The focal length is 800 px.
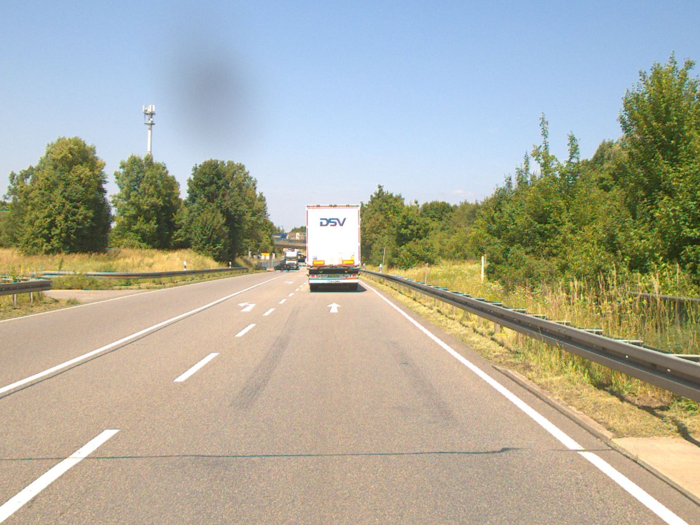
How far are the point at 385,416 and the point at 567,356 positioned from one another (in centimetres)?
360

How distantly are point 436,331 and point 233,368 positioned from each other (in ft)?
23.1

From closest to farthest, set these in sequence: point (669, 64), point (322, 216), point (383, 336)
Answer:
point (383, 336)
point (669, 64)
point (322, 216)

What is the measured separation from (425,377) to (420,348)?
141 inches

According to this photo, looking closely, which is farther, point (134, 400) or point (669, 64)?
point (669, 64)

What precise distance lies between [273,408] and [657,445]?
378cm

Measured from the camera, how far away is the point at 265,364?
38.2 feet

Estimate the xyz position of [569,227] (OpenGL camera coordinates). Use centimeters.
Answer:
(672, 103, -2447)

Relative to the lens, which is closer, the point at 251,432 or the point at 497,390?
the point at 251,432

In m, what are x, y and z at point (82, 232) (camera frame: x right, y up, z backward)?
(-23.73, 2.49, -71.51)

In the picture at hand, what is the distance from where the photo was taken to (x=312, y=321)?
1974 cm

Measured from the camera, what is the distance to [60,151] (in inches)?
2830

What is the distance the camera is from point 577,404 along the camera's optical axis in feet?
27.2

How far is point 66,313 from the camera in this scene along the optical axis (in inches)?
872

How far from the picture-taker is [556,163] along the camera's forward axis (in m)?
26.5

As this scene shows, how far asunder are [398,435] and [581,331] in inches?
125

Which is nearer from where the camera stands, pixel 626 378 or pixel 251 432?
pixel 251 432

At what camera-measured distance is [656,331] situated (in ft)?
28.5

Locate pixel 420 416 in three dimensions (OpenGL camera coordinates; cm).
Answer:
(70, -145, -796)

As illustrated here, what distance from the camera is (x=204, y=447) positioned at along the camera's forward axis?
651cm

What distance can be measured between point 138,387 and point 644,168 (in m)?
13.1

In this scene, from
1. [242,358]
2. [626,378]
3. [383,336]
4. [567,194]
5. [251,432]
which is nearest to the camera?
[251,432]

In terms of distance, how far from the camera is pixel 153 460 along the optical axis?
20.1 feet
